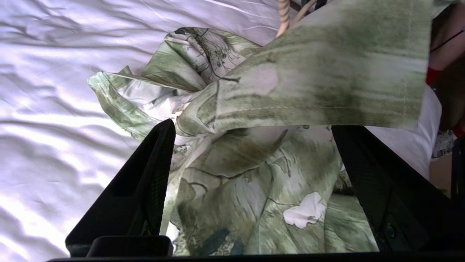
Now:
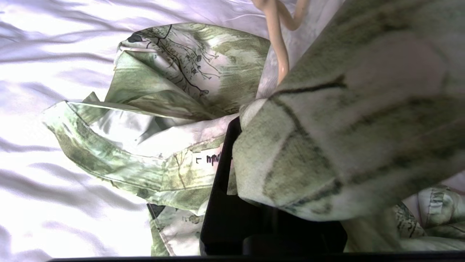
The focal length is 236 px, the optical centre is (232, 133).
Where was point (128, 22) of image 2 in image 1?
[163, 24]
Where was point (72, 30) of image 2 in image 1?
[119, 27]
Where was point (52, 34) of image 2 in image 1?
[103, 28]
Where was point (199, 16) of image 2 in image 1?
[220, 24]
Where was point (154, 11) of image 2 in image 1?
[184, 17]
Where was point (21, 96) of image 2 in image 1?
[82, 74]
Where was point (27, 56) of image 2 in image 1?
[86, 45]
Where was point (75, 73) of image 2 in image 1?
[122, 60]
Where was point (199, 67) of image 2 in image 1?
[223, 62]
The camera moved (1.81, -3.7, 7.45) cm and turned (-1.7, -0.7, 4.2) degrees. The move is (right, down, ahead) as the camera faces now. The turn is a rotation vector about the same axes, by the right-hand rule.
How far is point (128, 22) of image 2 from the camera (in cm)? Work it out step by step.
In image 1: (163, 24)
Lens distortion: small
Corrected for the turn = (163, 24) rotated by (1.7, 0.7, -4.2) degrees = (157, 21)
Shift in x = 157 − 128 = 29 px
Pixels from centre = 157 − 232 = -75 px
Depth = (focal length × move right − pixels from centre × move ahead) ÷ shift = (236 × 1.81 − (-75) × 7.45) ÷ 29 = (427.16 − (-558.75)) ÷ 29 = 985.91 ÷ 29 = 34.0 cm
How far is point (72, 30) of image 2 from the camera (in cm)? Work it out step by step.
In image 1: (119, 27)
Lens distortion: small
Corrected for the turn = (119, 27) rotated by (1.7, 0.7, -4.2) degrees = (113, 28)
Shift in x = 113 − 72 = 41 px
Pixels from centre = 113 − 232 = -119 px
Depth = (focal length × move right − pixels from centre × move ahead) ÷ shift = (236 × 1.81 − (-119) × 7.45) ÷ 41 = (427.16 − (-886.55)) ÷ 41 = 1313.71 ÷ 41 = 32.0 cm
